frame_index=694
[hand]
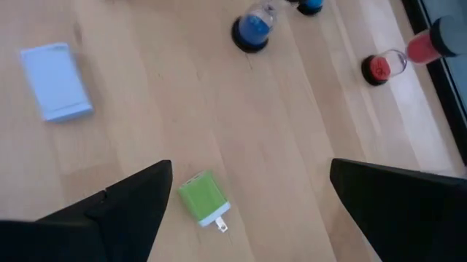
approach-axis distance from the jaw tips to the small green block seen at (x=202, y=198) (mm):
72
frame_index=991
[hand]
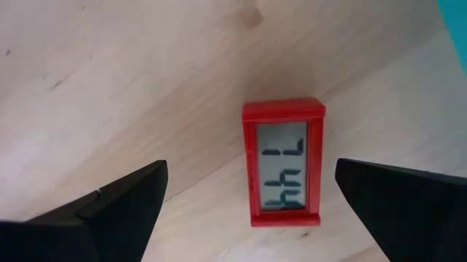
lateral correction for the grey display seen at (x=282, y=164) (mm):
right by 13
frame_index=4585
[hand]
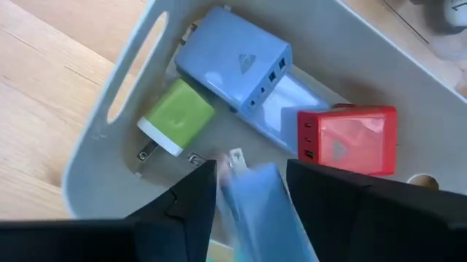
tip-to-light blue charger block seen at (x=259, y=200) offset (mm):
right by 1 / down by 5 / back by 16
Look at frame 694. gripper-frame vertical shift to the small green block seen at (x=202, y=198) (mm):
down by 69
